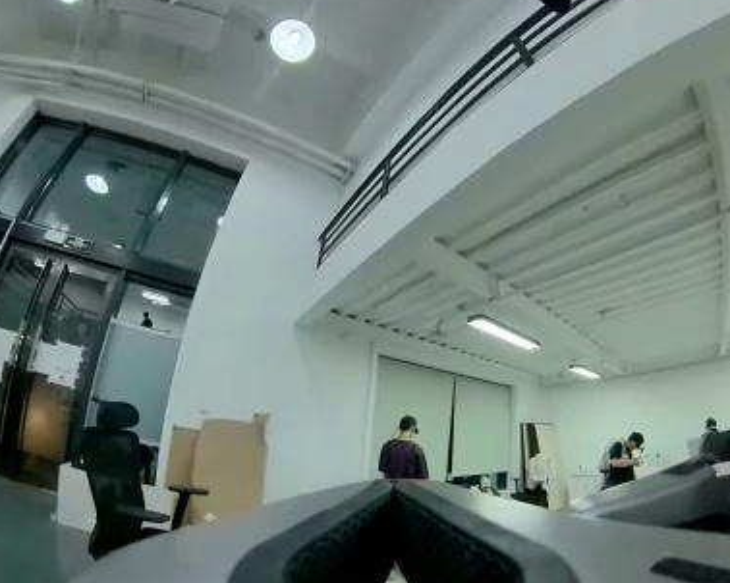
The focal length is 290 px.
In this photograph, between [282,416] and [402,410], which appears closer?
[282,416]

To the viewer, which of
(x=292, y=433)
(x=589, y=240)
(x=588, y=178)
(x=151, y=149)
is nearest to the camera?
(x=588, y=178)

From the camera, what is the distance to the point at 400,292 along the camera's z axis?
125.37 inches

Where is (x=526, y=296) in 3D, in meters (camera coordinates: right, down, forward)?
(1.676, 0.011, 2.802)

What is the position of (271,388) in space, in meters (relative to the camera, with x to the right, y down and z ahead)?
(-1.092, 1.092, 3.172)

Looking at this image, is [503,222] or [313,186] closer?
[503,222]

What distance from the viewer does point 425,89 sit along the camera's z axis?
3329 mm

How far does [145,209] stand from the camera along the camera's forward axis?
3.52 meters

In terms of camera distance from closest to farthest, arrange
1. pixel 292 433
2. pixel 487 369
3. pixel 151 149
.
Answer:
pixel 292 433 < pixel 151 149 < pixel 487 369

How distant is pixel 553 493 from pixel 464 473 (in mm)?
2077

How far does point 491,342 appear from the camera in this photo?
4307mm

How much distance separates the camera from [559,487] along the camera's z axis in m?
4.30

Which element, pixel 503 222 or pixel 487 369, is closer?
pixel 503 222

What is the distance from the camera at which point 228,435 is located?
8.912ft

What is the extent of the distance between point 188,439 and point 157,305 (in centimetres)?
164.2

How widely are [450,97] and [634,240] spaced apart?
1.92 metres

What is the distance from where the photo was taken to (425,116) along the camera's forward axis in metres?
2.53

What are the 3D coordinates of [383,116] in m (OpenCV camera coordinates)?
(0.218, -2.447, 3.885)

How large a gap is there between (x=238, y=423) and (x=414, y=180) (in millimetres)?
2874

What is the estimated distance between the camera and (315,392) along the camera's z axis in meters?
3.42

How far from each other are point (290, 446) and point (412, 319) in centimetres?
220.1

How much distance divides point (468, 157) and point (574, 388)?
6.06 meters

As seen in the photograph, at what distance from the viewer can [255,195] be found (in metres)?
3.97
